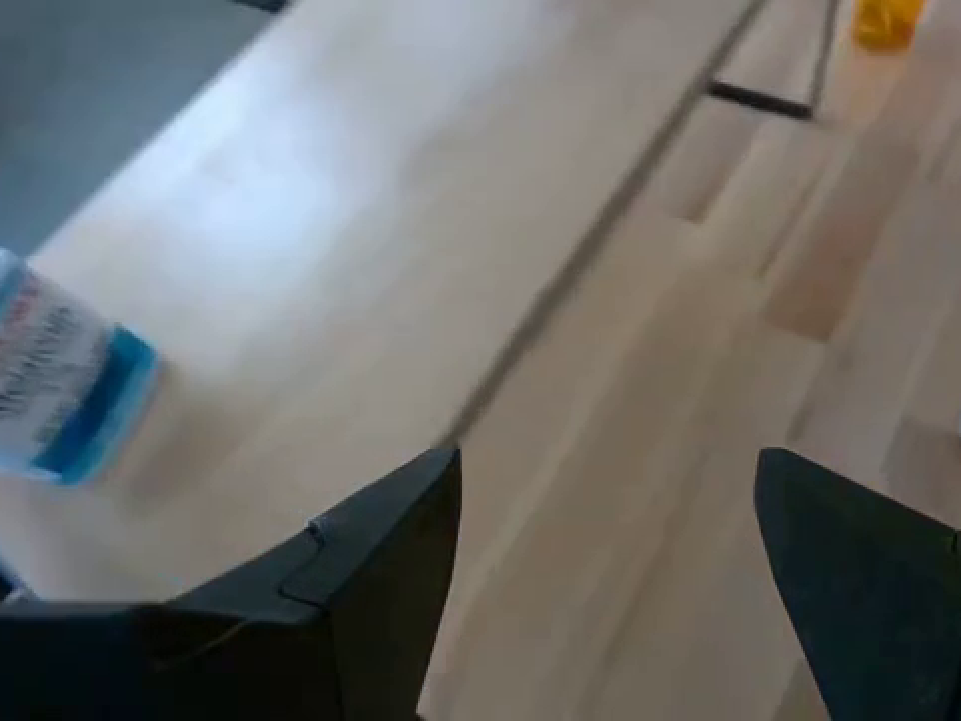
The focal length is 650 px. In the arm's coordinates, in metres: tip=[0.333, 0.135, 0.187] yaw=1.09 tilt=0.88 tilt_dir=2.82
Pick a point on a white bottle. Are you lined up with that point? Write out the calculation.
White bottle: pixel (35, 373)
Where the gripper would land, going straight down: (678, 635)
Gap right in the image ≈ -0.151 m
Gap up in the image ≈ 0.044 m
Image right, in the arm's axes = (cos(yaw), sin(yaw)) = (cos(1.09), sin(1.09)) = (0.462, 0.887)
Image up, in the arm's axes = (-sin(yaw), cos(yaw)) = (-0.887, 0.462)
Move = gap right * image right + gap up * image up = -0.151 * (0.462, 0.887) + 0.044 * (-0.887, 0.462) = (-0.109, -0.114) m
Target = tip + move = (0.333, 0.135) + (-0.109, -0.114) = (0.224, 0.021) m
Distance to move = sqrt((-0.109)^2 + (-0.114)^2) = 0.158 m
Lined up (within 0.02 m)? 0.158 >= 0.02, so no
